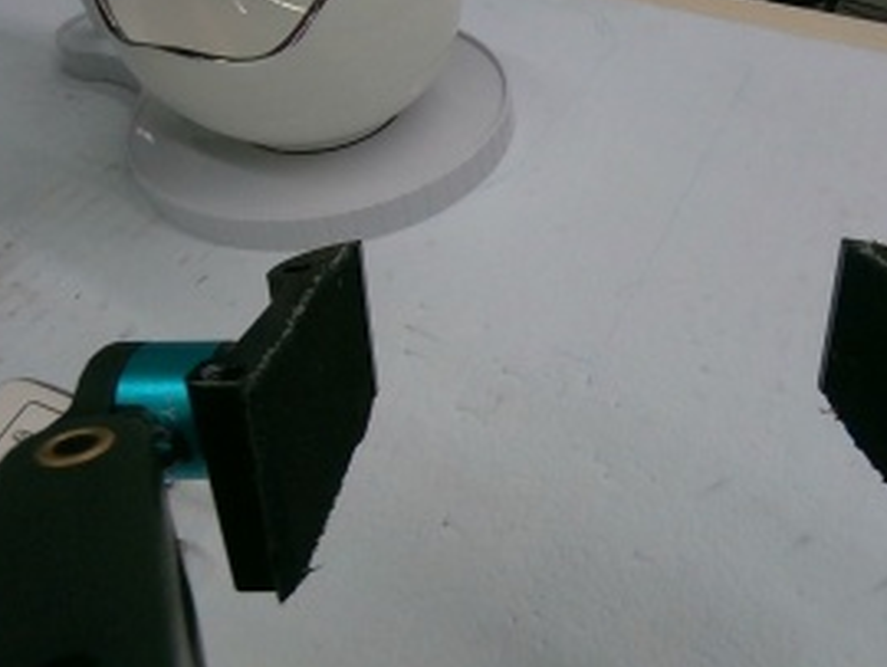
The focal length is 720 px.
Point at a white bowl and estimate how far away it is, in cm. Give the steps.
Position in the image: (323, 24)
Opposite edges: (119, 42), (451, 42)
Apparent span = 451 - 119 = 332 px
True span ≈ 11.6 cm
Depth = focal length × true span / apparent span = 720 × 11.6 / 332 = 25.2 cm
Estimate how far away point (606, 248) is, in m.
0.27
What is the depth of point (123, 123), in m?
0.34
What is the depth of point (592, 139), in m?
0.32
